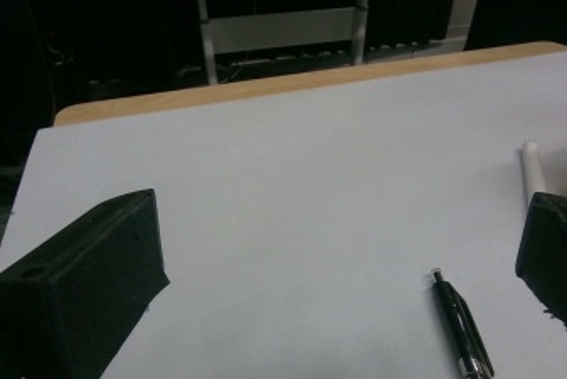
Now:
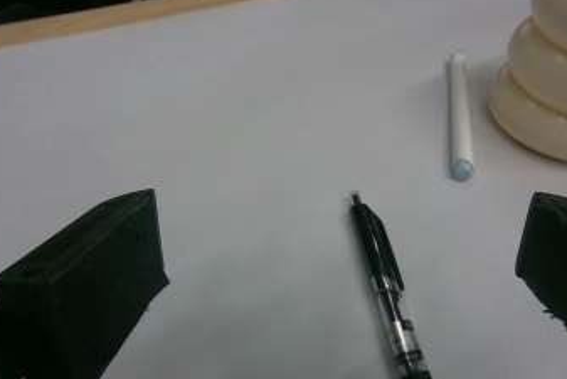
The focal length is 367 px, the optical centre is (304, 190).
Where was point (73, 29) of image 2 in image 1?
[175, 104]
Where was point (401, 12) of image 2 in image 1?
[468, 101]
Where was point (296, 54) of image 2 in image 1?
[372, 135]
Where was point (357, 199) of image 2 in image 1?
[439, 277]
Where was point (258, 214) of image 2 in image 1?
[340, 282]
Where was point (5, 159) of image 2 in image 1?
hidden
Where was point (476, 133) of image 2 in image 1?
hidden
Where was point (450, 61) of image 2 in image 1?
[522, 149]
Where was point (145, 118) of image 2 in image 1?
[236, 184]
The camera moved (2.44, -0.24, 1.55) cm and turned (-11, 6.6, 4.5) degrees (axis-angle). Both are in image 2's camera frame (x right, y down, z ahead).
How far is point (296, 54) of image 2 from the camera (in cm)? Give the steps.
Same point in image 1: (372, 135)
Lens distortion: small
Without the rotation = (372, 135) rotated by (11, -6.6, -4.5) degrees = (324, 57)
Parallax in x = 324 - 296 = 28 px
Pixels from centre = 324 - 304 = 20 px
Depth = (focal length * move right - pixels from centre * move ahead) / parallax = (367 * 2.44 - 20 * 1.55) / 28 = (895.48 - 31) / 28 = 864.48 / 28 = 30.9 cm
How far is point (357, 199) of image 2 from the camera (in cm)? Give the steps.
Same point in image 1: (439, 277)
Lens distortion: small
Without the rotation = (439, 277) rotated by (11, -6.6, -4.5) degrees = (393, 195)
Parallax in x = 393 - 357 = 36 px
Pixels from centre = 393 - 304 = 89 px
Depth = (focal length * move right - pixels from centre * move ahead) / parallax = (367 * 2.44 - 89 * 1.55) / 36 = (895.48 - 137.95) / 36 = 757.53 / 36 = 21.0 cm
